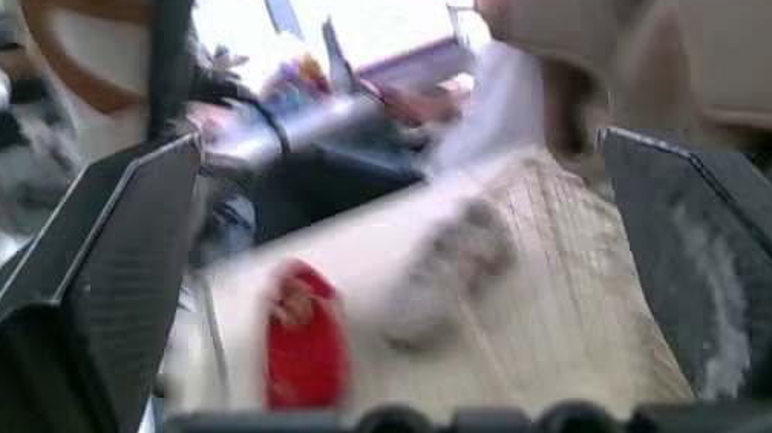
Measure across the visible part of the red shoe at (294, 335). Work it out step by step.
Real size ~ 6.6 cm
Opposite edges: (267, 335), (343, 335)
Size in pixels = 343 - 267 = 76 px
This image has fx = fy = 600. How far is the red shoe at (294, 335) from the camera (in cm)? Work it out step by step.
Distance = focal length * real size / size in pixels = 600 * 6.6 / 76 = 52.1 cm
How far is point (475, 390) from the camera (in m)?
0.43
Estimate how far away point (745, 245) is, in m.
0.07
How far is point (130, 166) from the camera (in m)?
0.08
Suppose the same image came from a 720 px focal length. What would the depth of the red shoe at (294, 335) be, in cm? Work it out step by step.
Distance = focal length * real size / size in pixels = 720 * 6.6 / 76 = 62.5 cm
